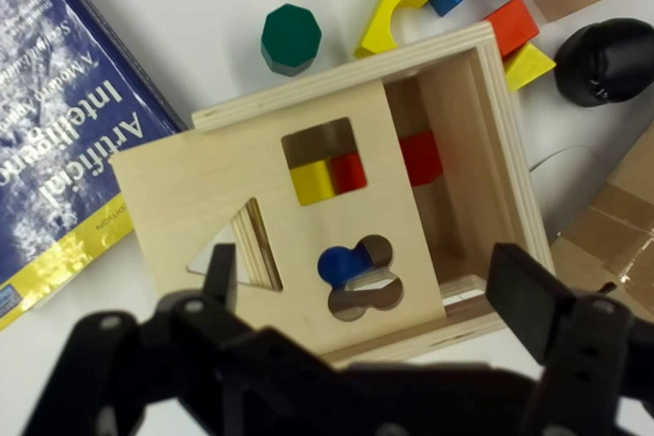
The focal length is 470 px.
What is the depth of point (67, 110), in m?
0.301
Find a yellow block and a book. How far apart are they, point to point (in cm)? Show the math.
Yellow block: at (529, 64), depth ≈ 32.5 cm
Book: at (9, 93), depth ≈ 29.9 cm
Difference in the image plane ≈ 34.6 cm
Depth difference = 32.5 - 29.9 = 2.6 cm
Straight-line distance = √(difference in the image plane² + depth difference²) = √(34.6² + 2.6²) = 34.7 cm
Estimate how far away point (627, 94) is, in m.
0.319
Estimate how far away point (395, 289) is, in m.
0.236
